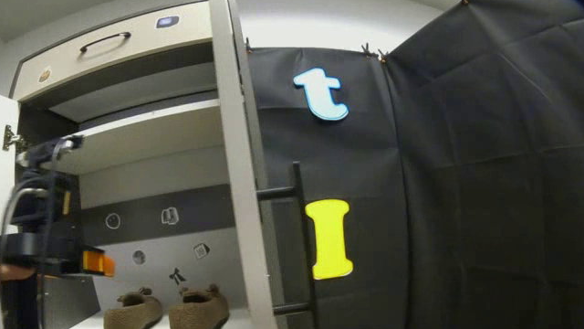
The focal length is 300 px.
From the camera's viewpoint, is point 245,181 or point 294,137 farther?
point 294,137

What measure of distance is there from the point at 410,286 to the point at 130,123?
121.3cm

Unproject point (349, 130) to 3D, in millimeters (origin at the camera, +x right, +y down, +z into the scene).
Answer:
(240, -171, 1219)

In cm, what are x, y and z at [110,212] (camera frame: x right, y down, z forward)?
(-48.9, 12.2, 67.4)

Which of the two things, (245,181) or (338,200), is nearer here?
(245,181)

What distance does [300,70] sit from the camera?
1262mm

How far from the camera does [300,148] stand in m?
1.147

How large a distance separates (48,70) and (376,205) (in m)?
1.200

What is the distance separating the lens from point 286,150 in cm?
112.9

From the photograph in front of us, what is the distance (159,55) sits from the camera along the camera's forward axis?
1.682ft

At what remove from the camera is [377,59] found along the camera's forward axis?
137.8 centimetres

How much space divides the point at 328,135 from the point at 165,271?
0.842m

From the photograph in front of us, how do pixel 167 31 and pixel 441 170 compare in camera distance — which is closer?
pixel 167 31

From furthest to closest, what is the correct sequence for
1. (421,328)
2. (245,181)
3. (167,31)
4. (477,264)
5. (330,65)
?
(330,65), (421,328), (477,264), (167,31), (245,181)

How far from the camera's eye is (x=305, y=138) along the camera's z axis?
116.4cm

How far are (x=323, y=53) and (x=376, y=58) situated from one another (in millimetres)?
278

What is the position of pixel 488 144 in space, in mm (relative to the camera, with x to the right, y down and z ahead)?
(627, -118, 789)

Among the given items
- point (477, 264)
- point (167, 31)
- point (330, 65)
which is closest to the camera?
point (167, 31)

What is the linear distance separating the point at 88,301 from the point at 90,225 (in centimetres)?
24.3

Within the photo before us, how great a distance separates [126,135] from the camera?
0.523m

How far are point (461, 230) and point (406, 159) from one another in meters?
0.431

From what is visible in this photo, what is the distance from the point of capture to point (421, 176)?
1121 millimetres

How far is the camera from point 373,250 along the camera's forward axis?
1.103 metres
